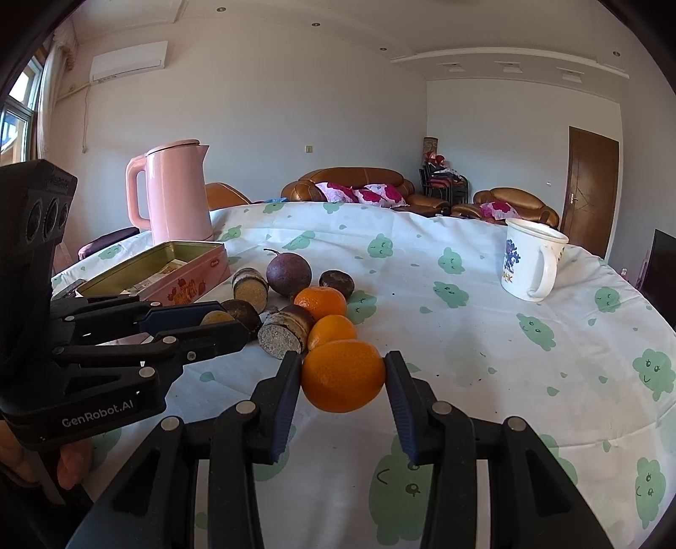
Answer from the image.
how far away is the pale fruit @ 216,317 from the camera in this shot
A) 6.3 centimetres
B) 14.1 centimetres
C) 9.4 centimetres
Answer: B
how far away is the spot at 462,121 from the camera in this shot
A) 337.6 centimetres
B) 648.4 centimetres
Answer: A
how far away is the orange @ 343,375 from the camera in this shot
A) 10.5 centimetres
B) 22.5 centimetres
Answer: A
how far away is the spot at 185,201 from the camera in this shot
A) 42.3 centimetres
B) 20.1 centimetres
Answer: A
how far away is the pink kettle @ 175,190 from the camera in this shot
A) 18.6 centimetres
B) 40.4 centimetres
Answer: B
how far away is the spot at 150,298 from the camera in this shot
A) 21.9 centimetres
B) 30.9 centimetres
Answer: A
